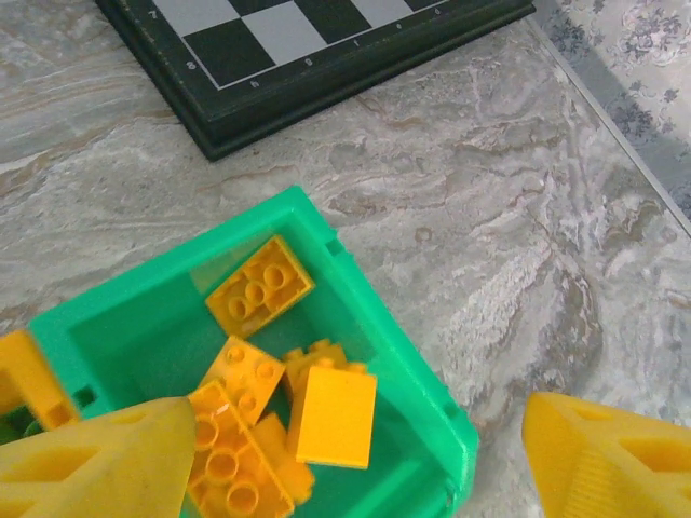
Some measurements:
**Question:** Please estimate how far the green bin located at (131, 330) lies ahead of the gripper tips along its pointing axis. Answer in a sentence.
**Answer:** For the fingertips to be even with the green bin located at (131, 330), the arm must advance 90 mm.

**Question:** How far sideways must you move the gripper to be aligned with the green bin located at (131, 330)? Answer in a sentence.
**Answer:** The off-center distance of the green bin located at (131, 330) from the gripper centerline is 103 mm left.

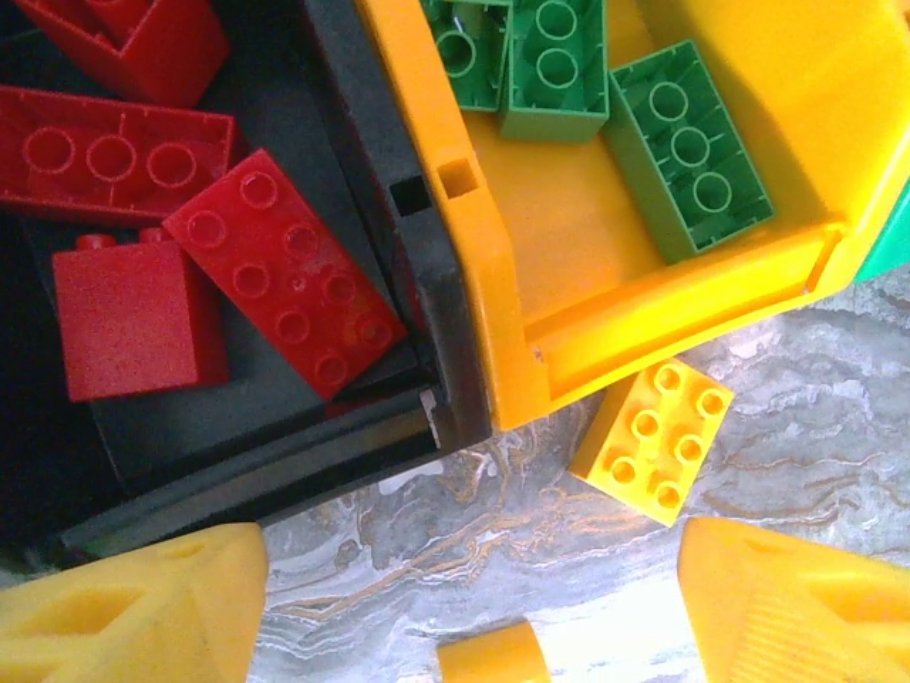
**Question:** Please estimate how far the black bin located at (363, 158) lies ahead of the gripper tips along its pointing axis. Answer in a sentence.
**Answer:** For the fingertips to be even with the black bin located at (363, 158), the arm must advance 52 mm.

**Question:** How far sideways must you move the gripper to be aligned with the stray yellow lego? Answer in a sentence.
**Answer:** The off-center distance of the stray yellow lego from the gripper centerline is 57 mm right.

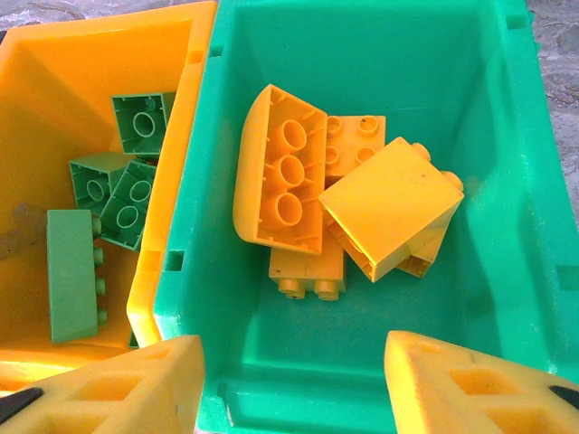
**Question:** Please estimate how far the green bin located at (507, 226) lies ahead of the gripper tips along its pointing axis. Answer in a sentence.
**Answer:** For the fingertips to be even with the green bin located at (507, 226), the arm must advance 32 mm.

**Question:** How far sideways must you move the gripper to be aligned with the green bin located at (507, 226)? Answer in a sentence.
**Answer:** The off-center distance of the green bin located at (507, 226) from the gripper centerline is 69 mm right.

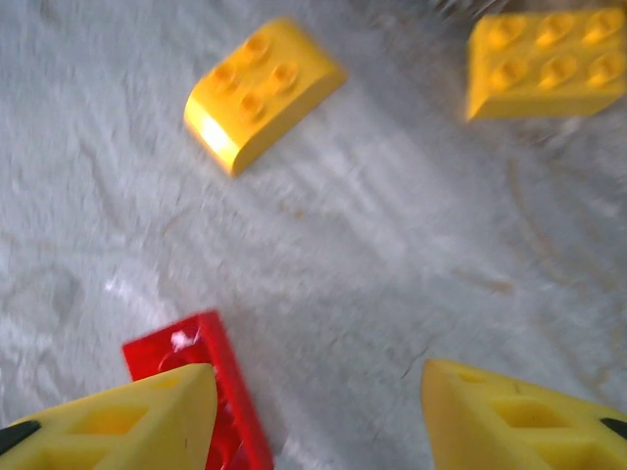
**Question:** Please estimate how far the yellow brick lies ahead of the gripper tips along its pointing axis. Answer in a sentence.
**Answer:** For the fingertips to be even with the yellow brick, the arm must advance 83 mm.

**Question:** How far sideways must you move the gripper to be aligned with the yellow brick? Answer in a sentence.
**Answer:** The off-center distance of the yellow brick from the gripper centerline is 21 mm left.

